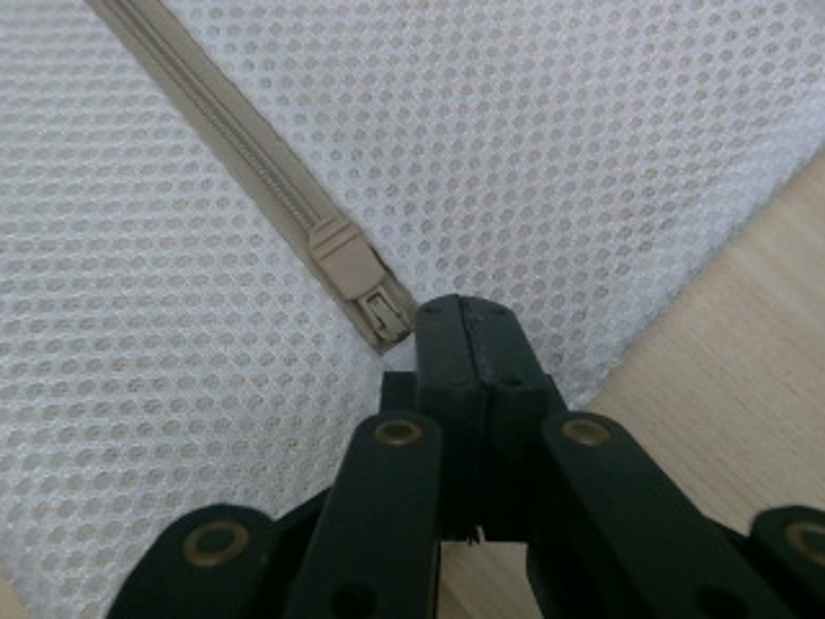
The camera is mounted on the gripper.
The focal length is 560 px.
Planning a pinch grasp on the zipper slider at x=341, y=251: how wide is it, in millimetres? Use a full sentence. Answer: A grasp on the zipper slider at x=341, y=251 requires a jaw opening of about 11 mm.
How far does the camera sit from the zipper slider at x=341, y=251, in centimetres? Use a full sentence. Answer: Relative to the camera, the zipper slider at x=341, y=251 sits at a depth of 11.6 cm.
